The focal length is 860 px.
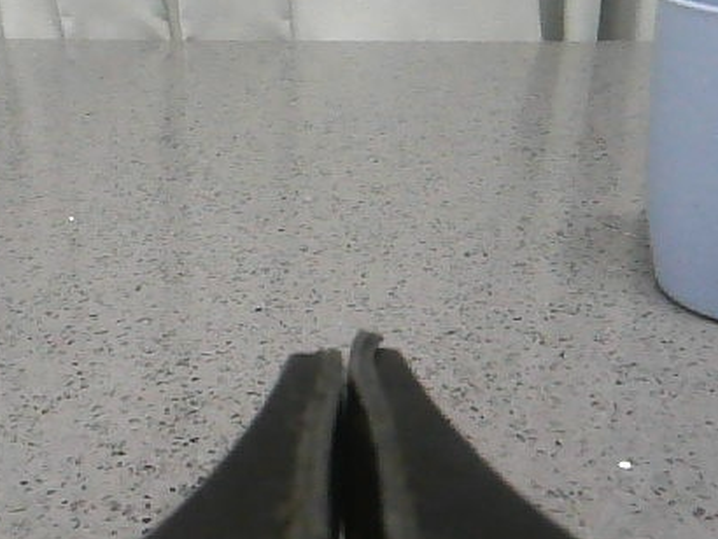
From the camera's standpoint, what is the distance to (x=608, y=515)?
0.218 m

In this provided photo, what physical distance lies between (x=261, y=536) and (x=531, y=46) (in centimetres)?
62.0

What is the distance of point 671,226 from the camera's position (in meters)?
0.294

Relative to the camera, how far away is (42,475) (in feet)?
0.753

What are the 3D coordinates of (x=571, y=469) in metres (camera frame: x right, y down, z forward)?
(0.056, 0.052, 0.232)

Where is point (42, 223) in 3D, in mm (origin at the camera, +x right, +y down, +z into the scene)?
(-136, -20, 368)

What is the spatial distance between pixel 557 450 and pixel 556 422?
0.012 meters

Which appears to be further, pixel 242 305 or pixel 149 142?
pixel 149 142

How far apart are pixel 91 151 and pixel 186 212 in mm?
102

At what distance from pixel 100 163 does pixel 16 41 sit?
0.303 m

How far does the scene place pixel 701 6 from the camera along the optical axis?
9.79 inches

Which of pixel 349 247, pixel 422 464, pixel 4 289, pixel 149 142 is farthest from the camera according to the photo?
pixel 149 142

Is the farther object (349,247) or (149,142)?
(149,142)

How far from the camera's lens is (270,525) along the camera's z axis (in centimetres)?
7.5

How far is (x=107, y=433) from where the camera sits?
0.244 m

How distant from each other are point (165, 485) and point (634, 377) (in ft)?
0.470

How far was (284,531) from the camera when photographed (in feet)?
0.242

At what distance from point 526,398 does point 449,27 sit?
45.8 centimetres

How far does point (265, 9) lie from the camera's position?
0.653 metres

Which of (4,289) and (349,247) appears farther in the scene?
(349,247)

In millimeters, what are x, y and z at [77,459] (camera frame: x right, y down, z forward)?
(-75, 51, 235)

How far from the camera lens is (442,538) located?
7.3 centimetres

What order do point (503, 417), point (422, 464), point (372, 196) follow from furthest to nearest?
point (372, 196) → point (503, 417) → point (422, 464)
